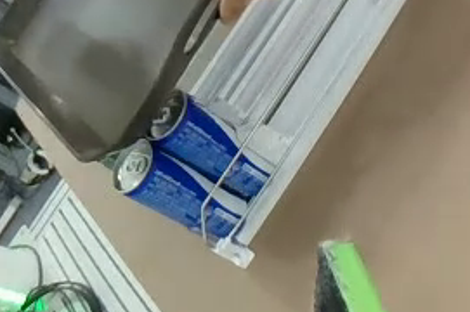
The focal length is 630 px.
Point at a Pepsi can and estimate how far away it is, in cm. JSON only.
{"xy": [150, 175], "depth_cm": 52.8}
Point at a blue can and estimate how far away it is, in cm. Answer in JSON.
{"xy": [189, 132], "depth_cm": 53.6}
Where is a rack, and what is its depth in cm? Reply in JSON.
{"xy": [278, 80], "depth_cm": 67.5}
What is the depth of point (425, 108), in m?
0.53
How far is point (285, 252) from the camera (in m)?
0.56
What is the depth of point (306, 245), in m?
0.55
